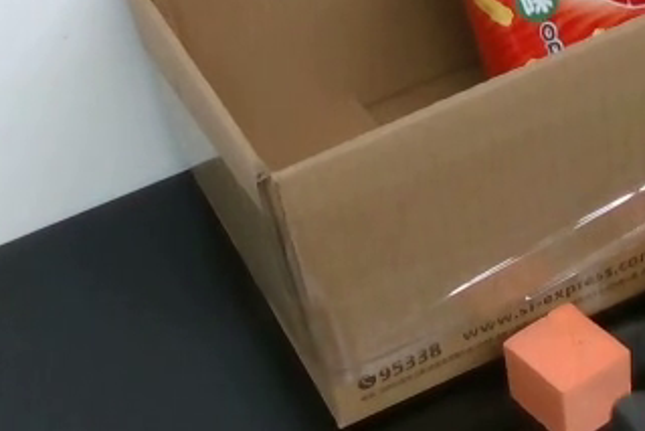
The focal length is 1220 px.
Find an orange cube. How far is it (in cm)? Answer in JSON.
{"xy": [569, 369], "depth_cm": 49.9}
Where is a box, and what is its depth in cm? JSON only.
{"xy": [415, 207], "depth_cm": 47.3}
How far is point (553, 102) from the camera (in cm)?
46.8
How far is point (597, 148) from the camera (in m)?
0.490
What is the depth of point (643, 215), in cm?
52.4
